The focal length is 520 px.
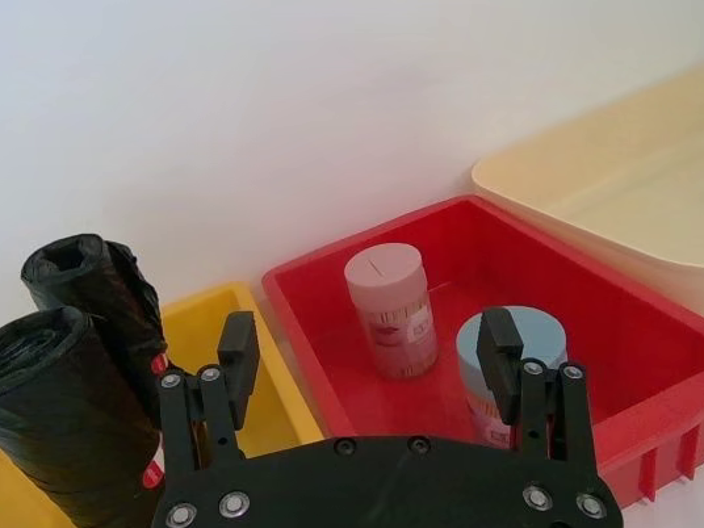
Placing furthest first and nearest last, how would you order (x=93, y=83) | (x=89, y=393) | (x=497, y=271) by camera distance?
(x=497, y=271)
(x=93, y=83)
(x=89, y=393)

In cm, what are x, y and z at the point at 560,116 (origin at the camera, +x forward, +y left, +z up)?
(50.5, -20.3, 14.4)

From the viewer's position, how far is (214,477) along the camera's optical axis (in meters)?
0.110

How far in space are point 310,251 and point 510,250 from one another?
0.516 feet

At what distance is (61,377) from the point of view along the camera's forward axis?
168 millimetres

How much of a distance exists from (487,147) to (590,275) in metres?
0.217

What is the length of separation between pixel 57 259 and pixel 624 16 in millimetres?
520

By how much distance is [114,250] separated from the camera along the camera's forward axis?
261 millimetres

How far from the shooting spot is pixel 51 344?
178 millimetres

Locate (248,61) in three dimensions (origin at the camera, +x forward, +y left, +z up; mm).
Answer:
(357, 70, 139)

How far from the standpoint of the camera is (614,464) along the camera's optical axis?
20.0 cm

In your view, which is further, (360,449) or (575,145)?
(575,145)

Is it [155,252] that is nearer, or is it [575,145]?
[155,252]

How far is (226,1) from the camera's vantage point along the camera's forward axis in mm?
338

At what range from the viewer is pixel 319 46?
0.376 m

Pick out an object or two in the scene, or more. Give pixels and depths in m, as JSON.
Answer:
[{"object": "red bin", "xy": [670, 414], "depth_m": 0.205}, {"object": "pink-lidded jar", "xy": [390, 310], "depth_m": 0.320}]

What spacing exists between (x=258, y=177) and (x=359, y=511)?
314 millimetres

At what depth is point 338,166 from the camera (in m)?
0.414
